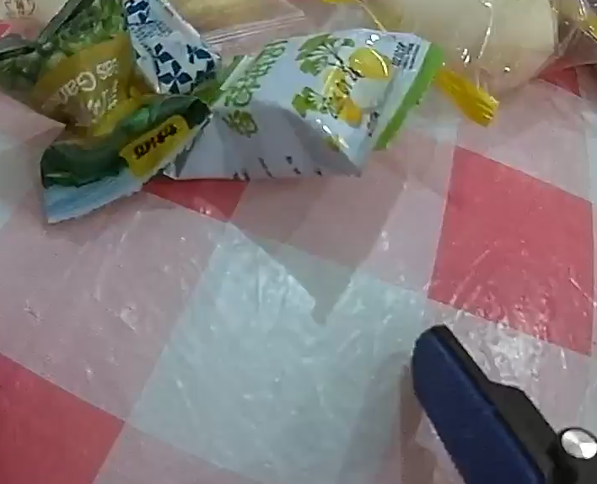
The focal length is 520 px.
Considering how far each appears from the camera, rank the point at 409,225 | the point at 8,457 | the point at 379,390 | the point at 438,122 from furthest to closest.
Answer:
the point at 438,122 → the point at 409,225 → the point at 379,390 → the point at 8,457

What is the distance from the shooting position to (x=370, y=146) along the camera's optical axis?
0.392 feet

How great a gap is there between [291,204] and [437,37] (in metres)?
0.07

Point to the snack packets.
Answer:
[285, 34]

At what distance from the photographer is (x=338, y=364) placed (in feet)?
0.39

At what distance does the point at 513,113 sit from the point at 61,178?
15.3cm

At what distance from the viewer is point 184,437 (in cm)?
10.6

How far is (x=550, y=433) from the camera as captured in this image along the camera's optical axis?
80mm

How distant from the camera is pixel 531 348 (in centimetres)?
12.9

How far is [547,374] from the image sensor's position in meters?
0.13

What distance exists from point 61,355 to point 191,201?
0.05 meters

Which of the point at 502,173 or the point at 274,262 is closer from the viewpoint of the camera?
the point at 274,262

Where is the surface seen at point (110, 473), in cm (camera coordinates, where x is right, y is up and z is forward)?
(-3.8, -5.1, 9.9)

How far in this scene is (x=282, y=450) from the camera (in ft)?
0.35

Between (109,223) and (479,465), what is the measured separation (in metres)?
0.10

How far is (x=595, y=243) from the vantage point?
15.1cm

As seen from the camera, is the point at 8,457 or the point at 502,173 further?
the point at 502,173

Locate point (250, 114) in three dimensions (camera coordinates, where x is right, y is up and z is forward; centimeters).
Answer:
(-1.1, 3.1, 12.2)
